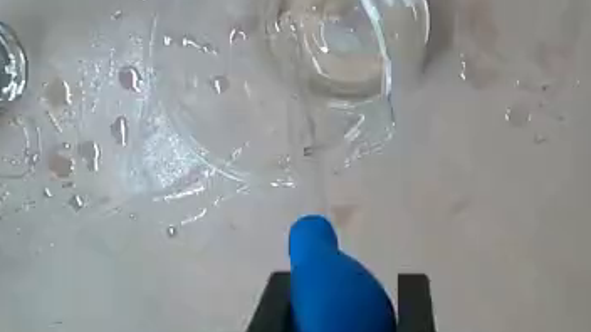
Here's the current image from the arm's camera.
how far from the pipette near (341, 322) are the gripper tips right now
About 2.0 centimeters
